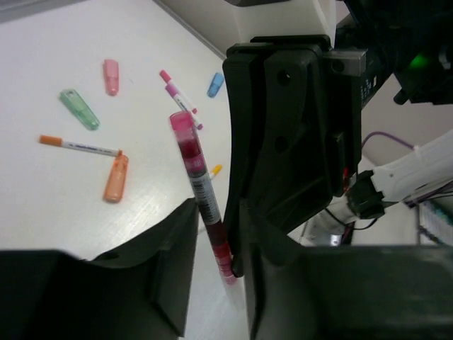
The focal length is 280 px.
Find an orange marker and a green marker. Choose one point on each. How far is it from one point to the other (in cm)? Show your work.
Orange marker: pixel (114, 191), depth ≈ 43.6 cm
Green marker: pixel (69, 97), depth ≈ 47.7 cm
Difference across the image ≈ 18.6 cm
Depth difference = 47.7 − 43.6 = 4.1 cm
Total distance = √(difference across the image² + depth difference²) = √(18.6² + 4.1²) = 19.0 cm
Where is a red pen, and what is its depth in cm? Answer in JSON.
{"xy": [110, 65], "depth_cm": 55.3}
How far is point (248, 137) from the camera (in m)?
0.159
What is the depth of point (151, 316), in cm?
7.6
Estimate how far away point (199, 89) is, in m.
0.656
